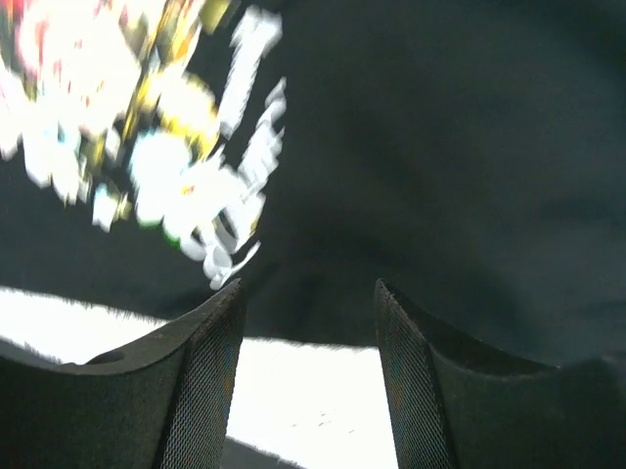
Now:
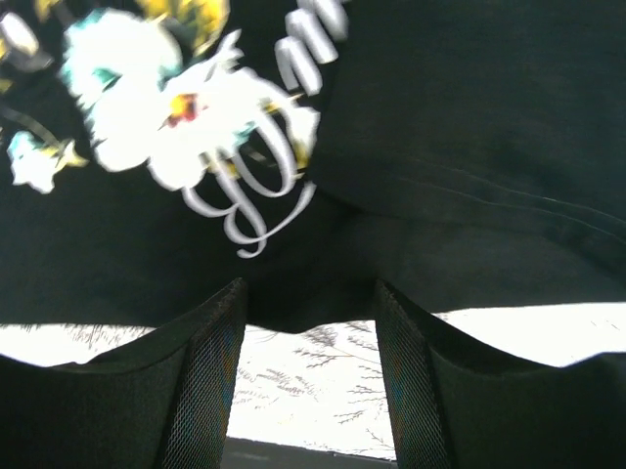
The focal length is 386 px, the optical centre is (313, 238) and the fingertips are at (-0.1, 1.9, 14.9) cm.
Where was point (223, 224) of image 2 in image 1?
[205, 262]
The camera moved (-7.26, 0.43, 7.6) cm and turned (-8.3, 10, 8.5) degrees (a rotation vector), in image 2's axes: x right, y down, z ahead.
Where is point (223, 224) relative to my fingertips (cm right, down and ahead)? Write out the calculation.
In image 1: (205, 262)
Lens distortion: small
Without the rotation = (205, 262) rotated by (8.3, -10, -8.5) degrees = (129, 228)
Parallax in x = 129 - 223 = -94 px
Pixels from centre = 129 - 313 = -184 px
Depth = (focal length · move right - pixels from centre · move ahead) / parallax = (386 · (-7.26) - (-184) · 7.6) / (-94) = (-2802.36 - (-1398.4)) / (-94) = -1403.96 / (-94) = 14.9 cm
Right of the camera = (x - centre x) · depth / focal length = (223 - 313) · 14.9 / 386 = -3.5 cm
Down from the camera = (y - centre y) · depth / focal length = (224 - 238) · 14.9 / 386 = -0.5 cm
Offset = (right, down, depth) - fingertips = (-3.5, -0.5, 14.9) - (-0.1, 1.9, 14.9) = (-3.4, -2.4, 0.0) cm
If I closed now, would that point be between the fingertips? no
